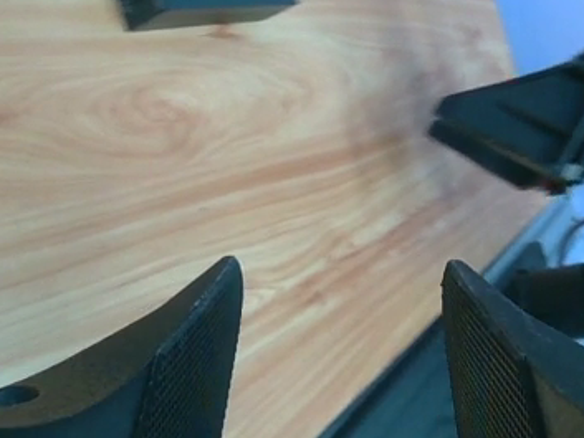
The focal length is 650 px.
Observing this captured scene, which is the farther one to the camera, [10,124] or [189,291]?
[10,124]

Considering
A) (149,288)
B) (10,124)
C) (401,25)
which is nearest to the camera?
(10,124)

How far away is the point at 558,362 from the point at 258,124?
25.4 cm

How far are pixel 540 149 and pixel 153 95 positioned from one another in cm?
21.7

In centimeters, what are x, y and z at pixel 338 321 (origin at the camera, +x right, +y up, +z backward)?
(2.5, -5.4, -34.8)

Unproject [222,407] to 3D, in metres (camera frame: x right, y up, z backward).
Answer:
(-0.013, -0.037, -0.129)

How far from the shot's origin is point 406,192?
438 millimetres

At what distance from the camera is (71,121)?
0.238 m

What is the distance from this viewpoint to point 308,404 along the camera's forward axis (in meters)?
0.316

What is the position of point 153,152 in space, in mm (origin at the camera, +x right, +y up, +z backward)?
(-56, 27, -266)

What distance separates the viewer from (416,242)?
43.7cm

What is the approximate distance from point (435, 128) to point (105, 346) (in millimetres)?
392

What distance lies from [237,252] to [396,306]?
0.141 m

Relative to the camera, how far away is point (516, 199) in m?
0.624

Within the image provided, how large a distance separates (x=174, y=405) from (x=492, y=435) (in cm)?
4.9

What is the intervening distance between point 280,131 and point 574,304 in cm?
29.1

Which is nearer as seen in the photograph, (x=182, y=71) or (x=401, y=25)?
(x=182, y=71)

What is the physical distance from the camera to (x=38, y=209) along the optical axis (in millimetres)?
222

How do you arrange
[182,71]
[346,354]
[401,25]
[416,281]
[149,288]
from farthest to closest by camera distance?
[401,25], [416,281], [346,354], [182,71], [149,288]

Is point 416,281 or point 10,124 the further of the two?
point 416,281

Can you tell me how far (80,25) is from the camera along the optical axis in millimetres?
248

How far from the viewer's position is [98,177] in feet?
0.799

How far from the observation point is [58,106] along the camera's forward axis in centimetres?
23.5
